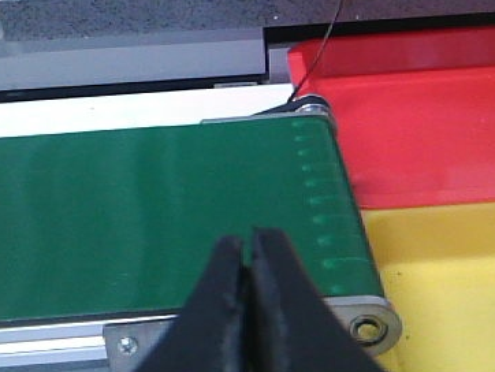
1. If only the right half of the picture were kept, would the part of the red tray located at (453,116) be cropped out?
no
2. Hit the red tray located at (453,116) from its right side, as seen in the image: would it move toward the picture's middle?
yes
